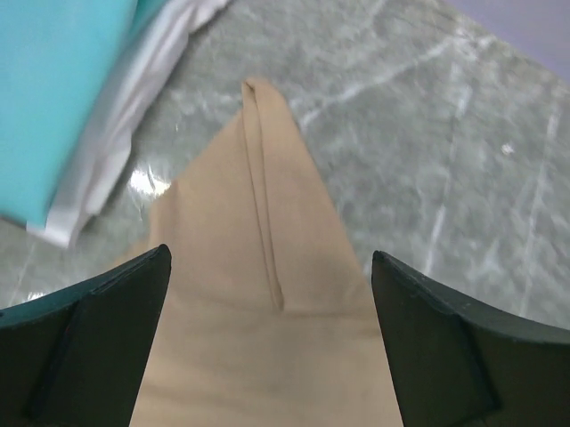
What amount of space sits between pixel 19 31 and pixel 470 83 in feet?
1.076

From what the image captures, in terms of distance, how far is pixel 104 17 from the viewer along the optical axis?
178 mm

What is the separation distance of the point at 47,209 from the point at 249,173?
0.433 feet

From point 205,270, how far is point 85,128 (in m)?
0.123

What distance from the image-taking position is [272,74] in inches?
10.54

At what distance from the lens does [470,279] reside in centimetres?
30.5

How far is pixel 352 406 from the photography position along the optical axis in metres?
0.279

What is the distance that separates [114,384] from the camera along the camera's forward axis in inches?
4.01

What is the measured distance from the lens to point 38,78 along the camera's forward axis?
171 mm

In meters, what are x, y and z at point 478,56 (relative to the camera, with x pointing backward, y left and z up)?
(-0.309, -0.175, 0.143)

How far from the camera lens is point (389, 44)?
290 mm

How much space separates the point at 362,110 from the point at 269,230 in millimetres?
124

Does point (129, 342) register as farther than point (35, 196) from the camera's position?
No

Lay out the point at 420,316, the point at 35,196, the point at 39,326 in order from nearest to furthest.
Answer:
the point at 39,326 → the point at 420,316 → the point at 35,196

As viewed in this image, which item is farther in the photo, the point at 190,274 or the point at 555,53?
the point at 555,53

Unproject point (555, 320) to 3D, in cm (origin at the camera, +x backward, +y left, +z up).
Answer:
(-32.4, -25.5, -9.9)

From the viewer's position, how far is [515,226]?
0.316m

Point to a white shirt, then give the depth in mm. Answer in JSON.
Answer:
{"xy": [134, 116], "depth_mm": 226}
